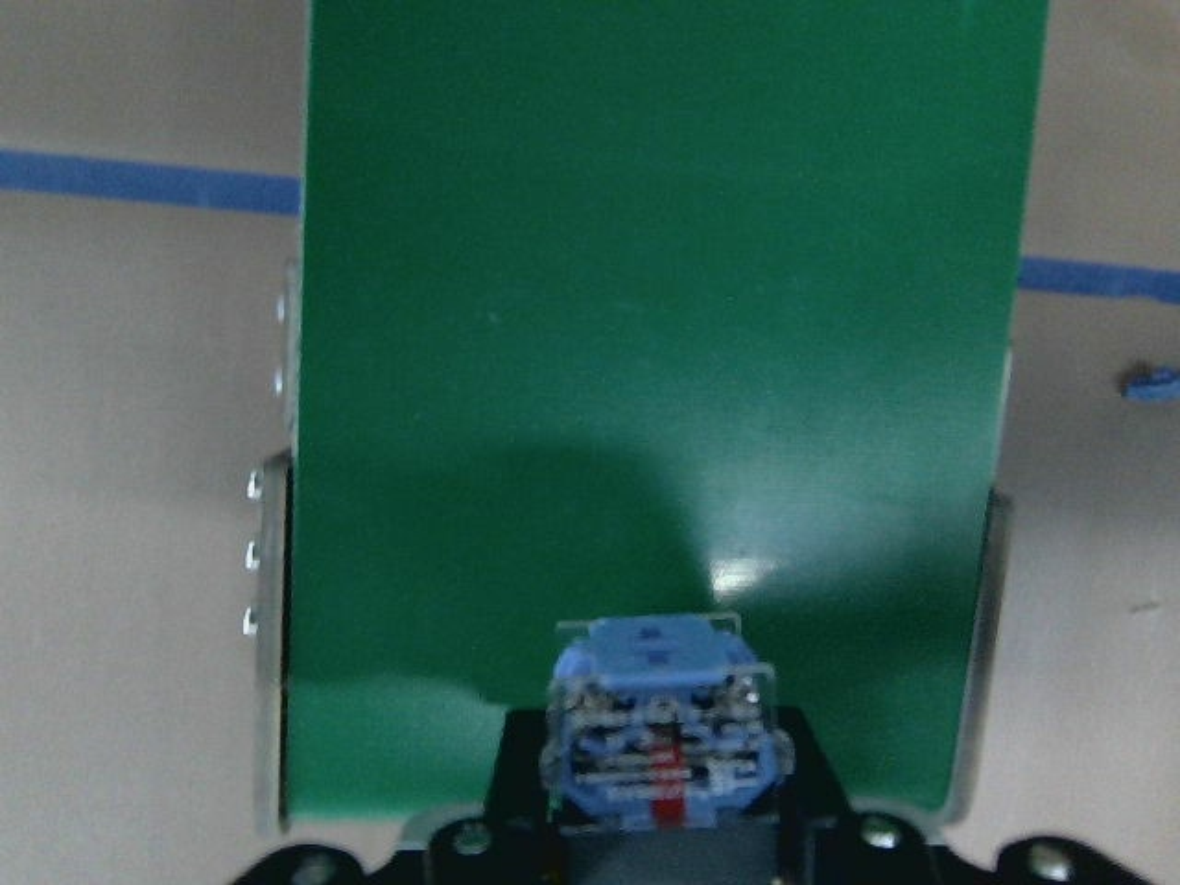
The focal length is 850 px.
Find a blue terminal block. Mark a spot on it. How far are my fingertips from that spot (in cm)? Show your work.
Where the fingertips would meet: at (660, 752), depth ~ 16.0 cm
Blue terminal block: at (666, 742), depth ~ 13.3 cm
Ahead = object depth - fingertip depth = 13.3 - 16.0 = -2.7 cm
Right of the fingertips ~ -0.1 cm
Down from the fingertips ~ -1.2 cm
Total distance = sqrt(ahead**2 + right**2 + down**2) = sqrt((-2.7)**2 + (-0.1)**2 + (-1.2)**2) = 3.0 cm
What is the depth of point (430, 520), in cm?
17.3
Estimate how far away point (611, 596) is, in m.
0.18
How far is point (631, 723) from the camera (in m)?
0.13
